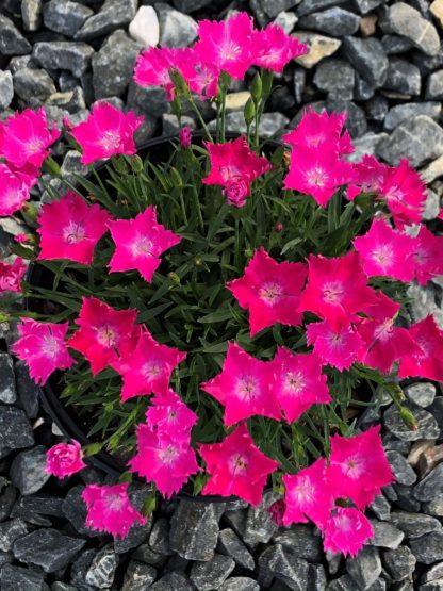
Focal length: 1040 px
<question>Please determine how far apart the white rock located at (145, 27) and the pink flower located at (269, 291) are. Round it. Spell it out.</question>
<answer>Twenty-nine centimetres.</answer>
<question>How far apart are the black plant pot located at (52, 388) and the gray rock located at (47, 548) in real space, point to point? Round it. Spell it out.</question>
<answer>Ten centimetres.</answer>
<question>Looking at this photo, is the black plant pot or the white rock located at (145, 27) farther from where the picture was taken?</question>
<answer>The white rock.</answer>
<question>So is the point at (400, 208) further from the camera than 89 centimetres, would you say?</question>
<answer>No.</answer>
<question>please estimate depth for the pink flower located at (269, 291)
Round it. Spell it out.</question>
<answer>Forty-four centimetres.</answer>
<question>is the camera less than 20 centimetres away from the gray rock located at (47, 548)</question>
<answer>No.</answer>
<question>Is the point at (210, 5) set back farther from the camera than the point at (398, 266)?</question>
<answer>Yes.</answer>
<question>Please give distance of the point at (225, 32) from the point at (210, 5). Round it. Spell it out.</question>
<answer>Twenty-one centimetres.</answer>
